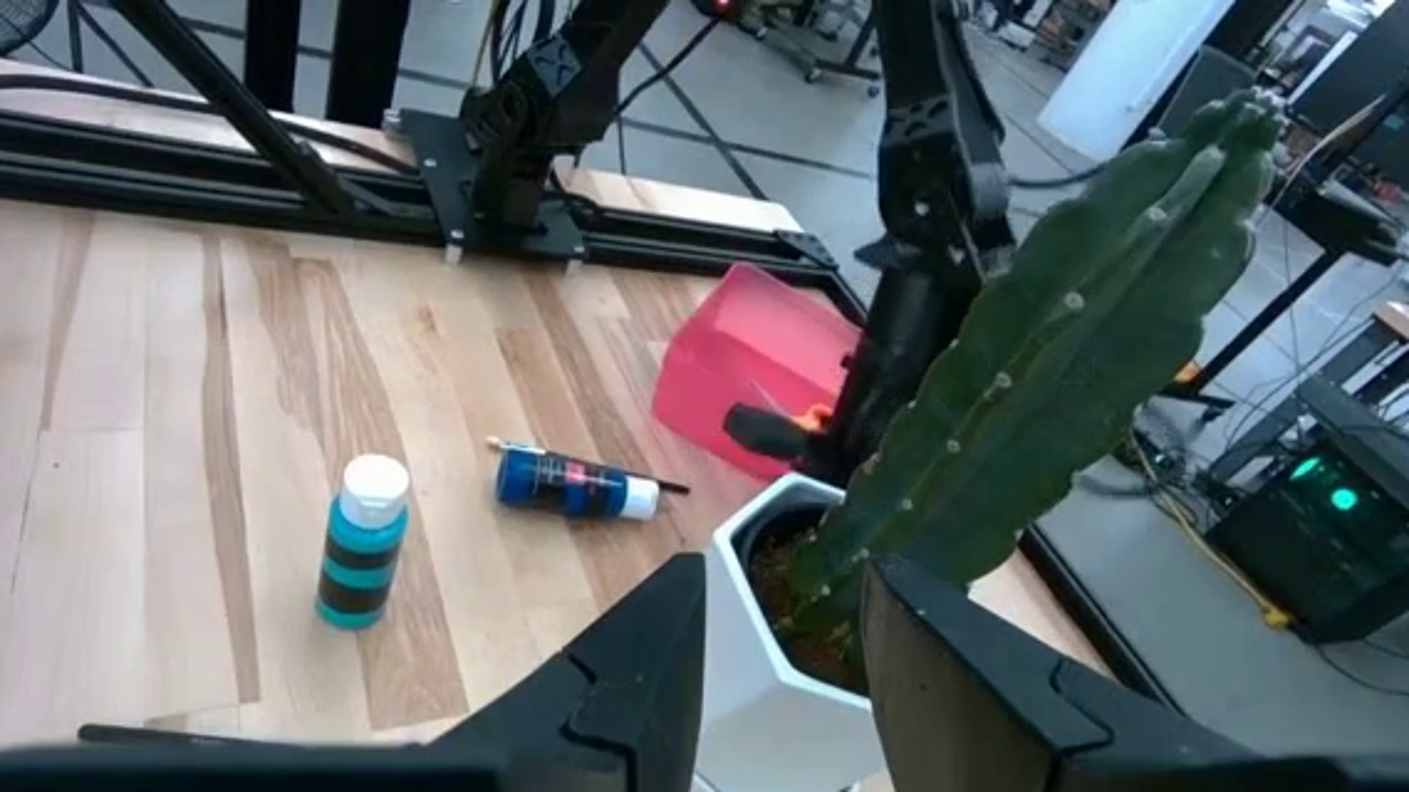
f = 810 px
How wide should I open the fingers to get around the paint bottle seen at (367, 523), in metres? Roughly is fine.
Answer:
0.03 metres.
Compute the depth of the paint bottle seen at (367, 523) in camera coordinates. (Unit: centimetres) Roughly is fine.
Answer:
36 centimetres.
